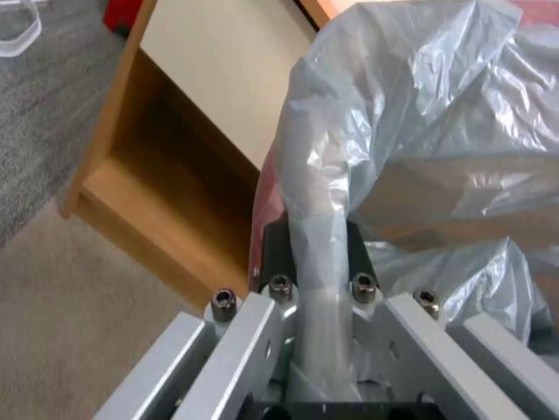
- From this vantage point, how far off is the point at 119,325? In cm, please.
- About 43.6 cm.
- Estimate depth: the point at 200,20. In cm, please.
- About 30.6 cm.
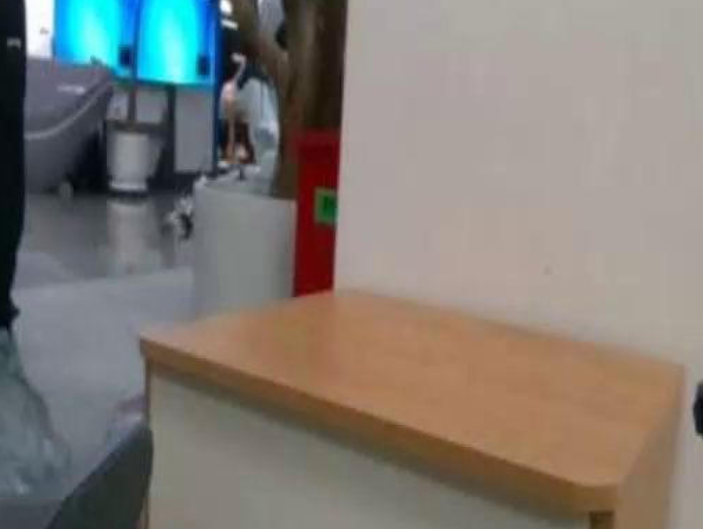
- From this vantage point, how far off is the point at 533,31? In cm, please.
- About 73.3 cm.
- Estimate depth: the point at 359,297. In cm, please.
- About 81.1 cm.
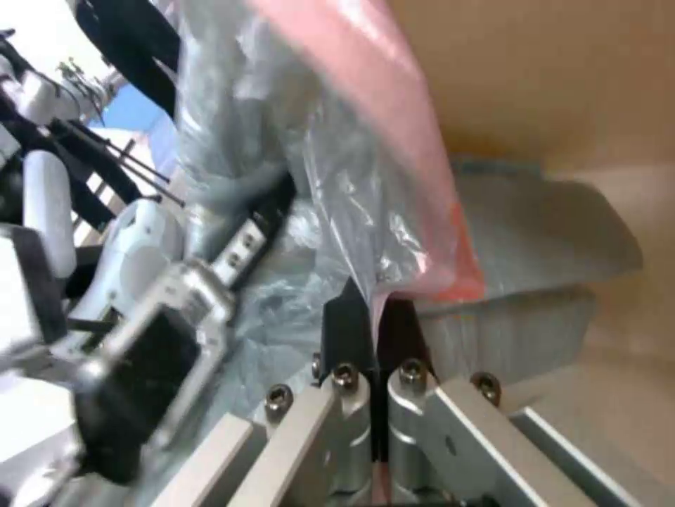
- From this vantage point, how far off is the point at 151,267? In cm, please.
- About 116.6 cm.
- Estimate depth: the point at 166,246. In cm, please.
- About 123.3 cm.
